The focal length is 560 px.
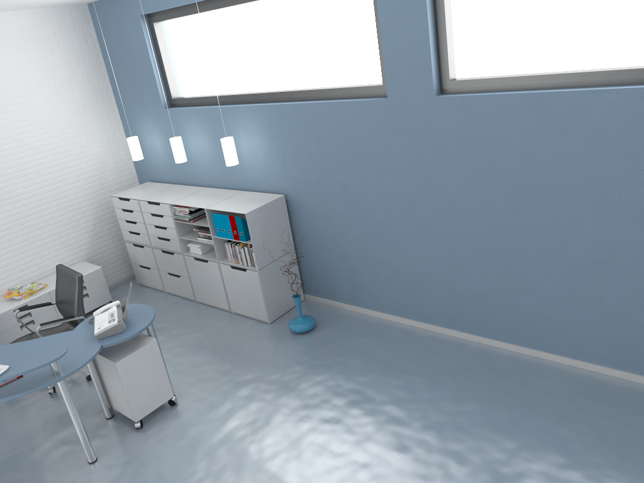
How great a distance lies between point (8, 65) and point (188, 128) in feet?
6.21

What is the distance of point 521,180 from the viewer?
3.83 metres

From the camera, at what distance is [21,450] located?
422cm

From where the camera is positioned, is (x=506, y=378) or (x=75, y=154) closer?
(x=506, y=378)

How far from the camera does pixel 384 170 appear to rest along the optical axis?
453cm

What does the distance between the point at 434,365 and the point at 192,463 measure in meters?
1.95

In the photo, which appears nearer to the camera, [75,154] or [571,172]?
[571,172]

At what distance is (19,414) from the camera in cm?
467

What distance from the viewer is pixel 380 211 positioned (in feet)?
15.5

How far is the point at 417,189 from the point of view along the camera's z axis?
4.40 meters

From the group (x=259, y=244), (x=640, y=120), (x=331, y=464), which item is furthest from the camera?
(x=259, y=244)

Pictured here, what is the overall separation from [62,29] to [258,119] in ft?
8.66

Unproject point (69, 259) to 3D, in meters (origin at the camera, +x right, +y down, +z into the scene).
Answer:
(-2.91, 0.21, 6.42)

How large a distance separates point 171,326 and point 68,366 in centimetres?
193

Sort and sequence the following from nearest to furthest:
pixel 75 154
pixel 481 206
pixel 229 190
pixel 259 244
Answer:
pixel 481 206 → pixel 259 244 → pixel 229 190 → pixel 75 154

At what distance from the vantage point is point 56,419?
14.8ft

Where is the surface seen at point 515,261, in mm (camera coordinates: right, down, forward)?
(1424, 150, 4106)

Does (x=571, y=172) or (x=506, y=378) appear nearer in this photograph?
(x=571, y=172)

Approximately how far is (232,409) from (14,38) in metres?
4.40

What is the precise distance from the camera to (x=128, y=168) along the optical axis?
6.85 metres

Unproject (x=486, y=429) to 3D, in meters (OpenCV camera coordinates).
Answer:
(1.08, 1.23, 3.67)

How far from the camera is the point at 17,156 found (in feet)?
19.2

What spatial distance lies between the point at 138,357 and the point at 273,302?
158cm
